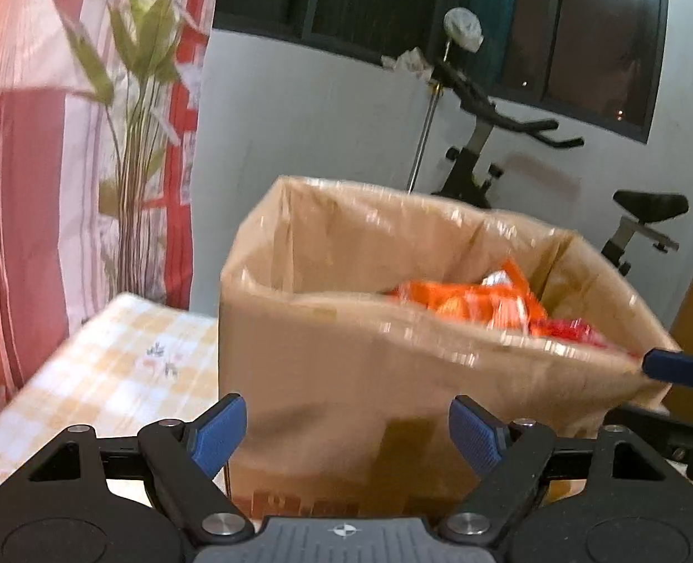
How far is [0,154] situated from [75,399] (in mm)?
267

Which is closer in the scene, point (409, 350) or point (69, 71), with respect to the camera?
point (409, 350)

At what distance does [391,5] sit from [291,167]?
2.918 ft

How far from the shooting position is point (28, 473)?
6.1cm

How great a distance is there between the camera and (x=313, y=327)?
0.201 m

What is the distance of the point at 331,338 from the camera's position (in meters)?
0.203

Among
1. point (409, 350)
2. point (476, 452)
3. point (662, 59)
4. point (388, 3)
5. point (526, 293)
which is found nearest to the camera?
point (476, 452)

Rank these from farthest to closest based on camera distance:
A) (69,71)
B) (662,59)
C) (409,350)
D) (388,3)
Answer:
1. (388,3)
2. (662,59)
3. (69,71)
4. (409,350)

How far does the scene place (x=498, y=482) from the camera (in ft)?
0.227

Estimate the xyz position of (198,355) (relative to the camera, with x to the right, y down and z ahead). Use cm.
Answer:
(-17.8, 8.8, 47.7)

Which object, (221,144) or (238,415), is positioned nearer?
(238,415)

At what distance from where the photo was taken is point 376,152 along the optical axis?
5.119ft

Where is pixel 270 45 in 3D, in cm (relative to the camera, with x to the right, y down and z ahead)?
(-22.0, -69.5, 107.0)

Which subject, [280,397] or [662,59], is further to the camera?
[662,59]

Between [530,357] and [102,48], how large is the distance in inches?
22.29

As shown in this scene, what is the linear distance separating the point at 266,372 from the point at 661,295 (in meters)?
1.387

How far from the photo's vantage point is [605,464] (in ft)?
0.225

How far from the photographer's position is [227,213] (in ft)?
3.898

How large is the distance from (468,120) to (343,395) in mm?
1660

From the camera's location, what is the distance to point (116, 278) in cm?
59.6

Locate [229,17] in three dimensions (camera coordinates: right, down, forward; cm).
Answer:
(-34.9, -80.5, 104.7)

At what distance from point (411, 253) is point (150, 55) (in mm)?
497

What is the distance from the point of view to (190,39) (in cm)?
61.4
